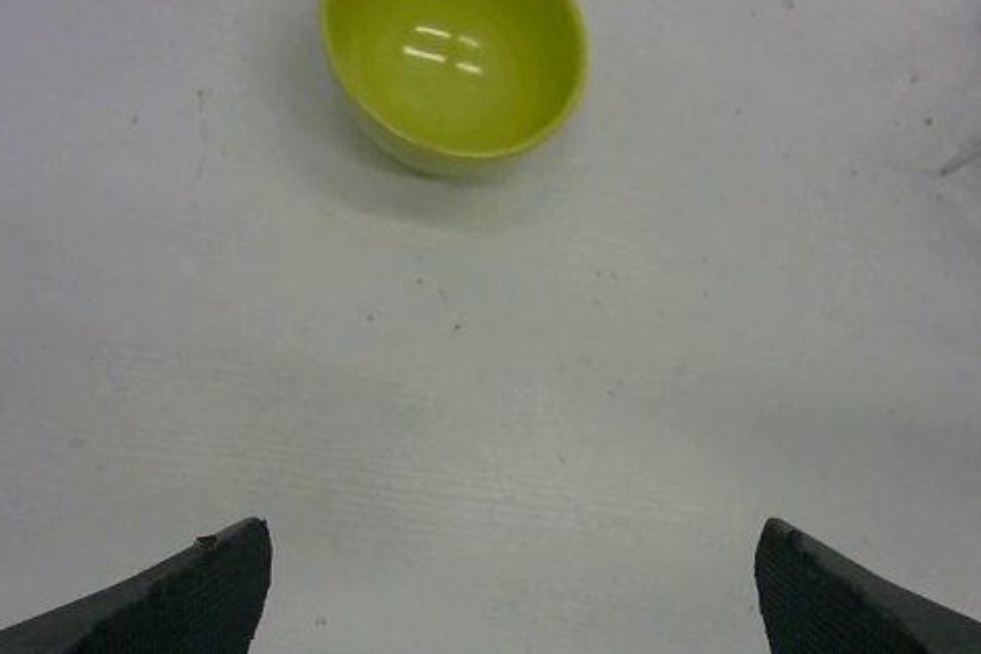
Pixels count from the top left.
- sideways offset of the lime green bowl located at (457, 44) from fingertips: 1.2 in left
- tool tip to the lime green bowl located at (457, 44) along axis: 11.6 in
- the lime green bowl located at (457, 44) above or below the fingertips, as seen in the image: above
